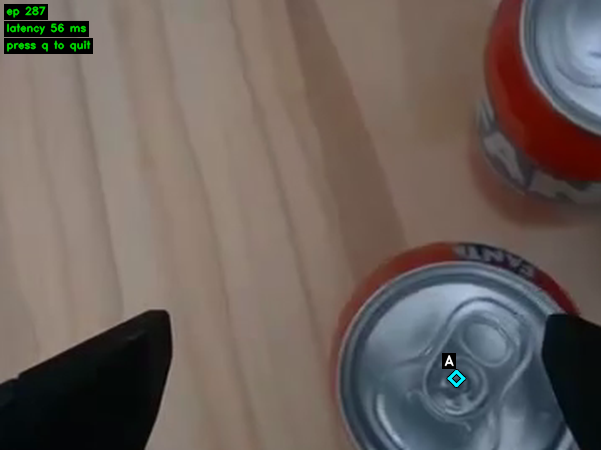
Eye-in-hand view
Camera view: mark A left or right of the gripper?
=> right
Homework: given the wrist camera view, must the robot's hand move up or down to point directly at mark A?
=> down
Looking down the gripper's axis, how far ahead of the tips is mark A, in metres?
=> roughly 0.005 meters
